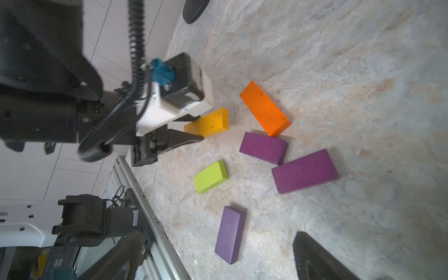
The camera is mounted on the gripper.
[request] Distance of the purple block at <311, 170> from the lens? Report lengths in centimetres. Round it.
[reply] 16 centimetres
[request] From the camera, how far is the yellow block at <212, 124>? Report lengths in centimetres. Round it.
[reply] 24 centimetres
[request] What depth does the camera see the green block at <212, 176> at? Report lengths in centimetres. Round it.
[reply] 26 centimetres
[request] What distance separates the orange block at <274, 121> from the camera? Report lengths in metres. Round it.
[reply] 0.20 metres
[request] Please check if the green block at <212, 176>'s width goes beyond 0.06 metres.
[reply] nope
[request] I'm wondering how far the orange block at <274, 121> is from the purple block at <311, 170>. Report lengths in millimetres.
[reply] 71 millimetres
